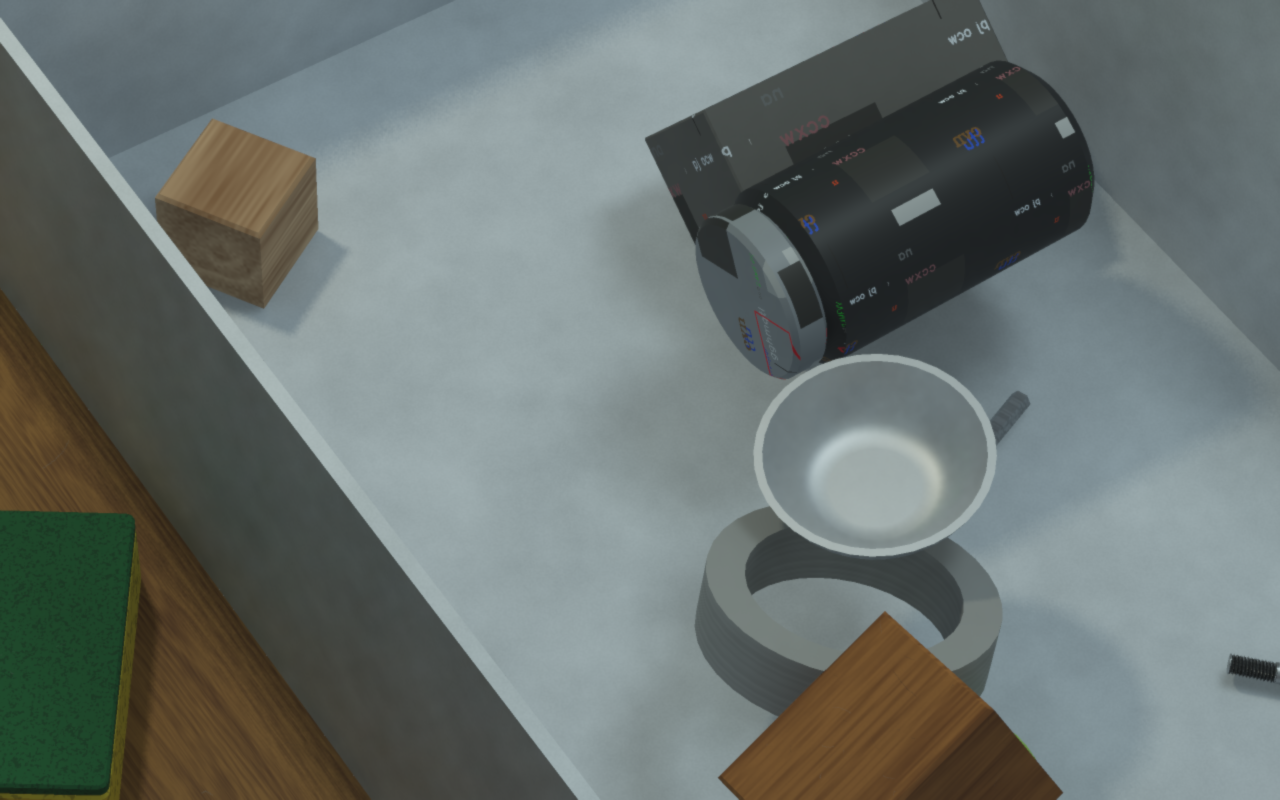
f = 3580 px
From the viewpoint of this photo, the surface at [273, 515] is 1.20 m away.
The estimated distance from the cube @ [240, 210] to the bolt @ [1254, 668] is 0.41 m.
The depth of the surface at [230, 267] is 1.37 m.
Measured from the camera, the surface at [539, 583] is 1.31 m away.
From the lens, the cube @ [240, 210] is about 1.35 m away.
The vector from the jar @ [896, 219] to the bowl @ [875, 456] has a length of 0.09 m.
